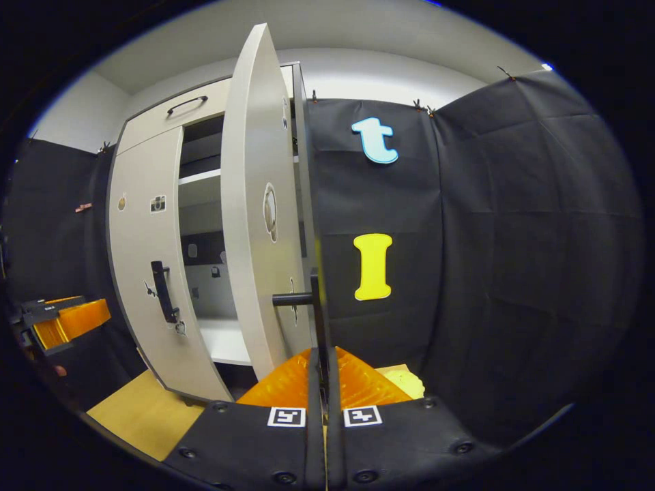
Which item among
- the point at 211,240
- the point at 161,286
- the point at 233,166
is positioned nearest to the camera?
the point at 233,166

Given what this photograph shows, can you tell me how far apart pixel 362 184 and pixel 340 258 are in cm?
28.5

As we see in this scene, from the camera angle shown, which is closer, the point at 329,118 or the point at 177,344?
the point at 177,344

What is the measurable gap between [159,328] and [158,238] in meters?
0.206

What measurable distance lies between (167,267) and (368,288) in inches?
23.65

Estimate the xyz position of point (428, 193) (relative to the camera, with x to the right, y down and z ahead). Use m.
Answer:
(0.358, -0.218, 0.647)

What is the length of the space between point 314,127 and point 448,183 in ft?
1.734

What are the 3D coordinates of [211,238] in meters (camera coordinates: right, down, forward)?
(-0.350, -0.032, 0.552)

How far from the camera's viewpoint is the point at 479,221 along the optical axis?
55.4 cm

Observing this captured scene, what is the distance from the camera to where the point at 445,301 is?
2.107ft

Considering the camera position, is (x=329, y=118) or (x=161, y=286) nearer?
(x=161, y=286)

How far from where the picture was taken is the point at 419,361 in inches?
28.27

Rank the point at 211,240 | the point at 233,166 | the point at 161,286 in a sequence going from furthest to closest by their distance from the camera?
the point at 211,240, the point at 161,286, the point at 233,166

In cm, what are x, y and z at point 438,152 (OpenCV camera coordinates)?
(43.0, -42.1, 62.1)

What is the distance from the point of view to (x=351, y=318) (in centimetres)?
69.3

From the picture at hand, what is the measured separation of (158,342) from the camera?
261mm

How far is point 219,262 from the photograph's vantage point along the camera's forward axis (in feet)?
1.839

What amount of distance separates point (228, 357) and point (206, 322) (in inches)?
9.29

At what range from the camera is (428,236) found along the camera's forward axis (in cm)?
66.3

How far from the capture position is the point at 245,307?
9.3 cm

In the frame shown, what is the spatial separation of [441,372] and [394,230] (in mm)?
711

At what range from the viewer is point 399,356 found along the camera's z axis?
71.3cm

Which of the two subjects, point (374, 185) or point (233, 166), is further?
point (374, 185)
